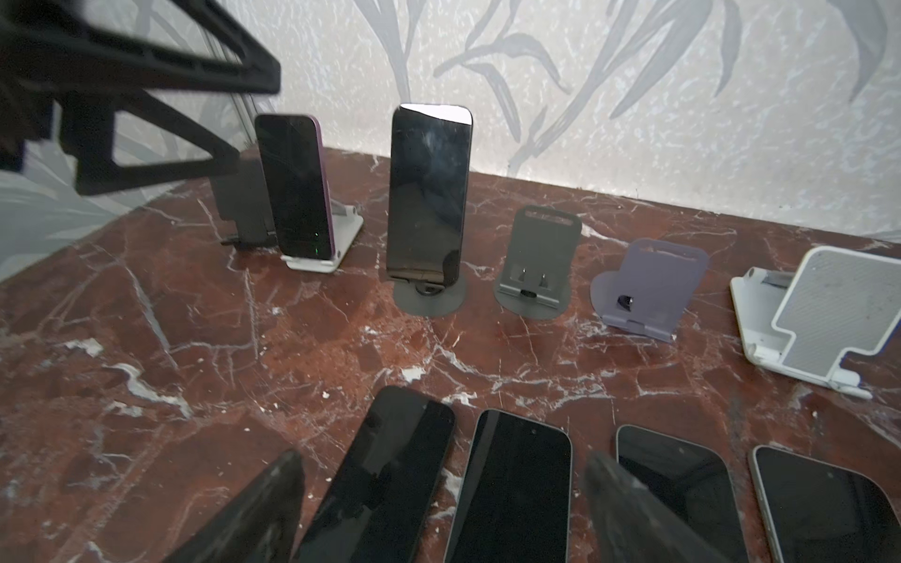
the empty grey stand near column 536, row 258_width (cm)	5.9
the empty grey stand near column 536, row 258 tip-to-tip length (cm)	10.9
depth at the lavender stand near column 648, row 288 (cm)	28.1
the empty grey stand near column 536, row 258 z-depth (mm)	297
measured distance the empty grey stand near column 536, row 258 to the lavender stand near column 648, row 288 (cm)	9.9
